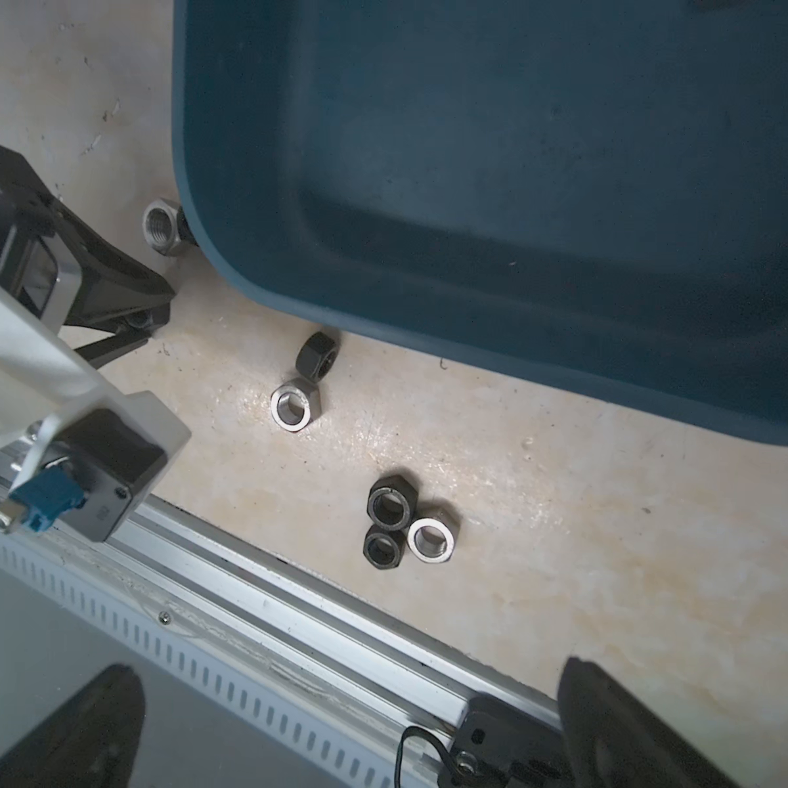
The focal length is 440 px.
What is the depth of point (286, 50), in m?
0.183
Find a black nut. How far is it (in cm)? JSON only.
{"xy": [393, 496], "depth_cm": 23.6}
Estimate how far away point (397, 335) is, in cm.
14.9
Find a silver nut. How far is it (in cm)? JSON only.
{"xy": [293, 400], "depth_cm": 24.4}
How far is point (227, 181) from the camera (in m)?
0.173
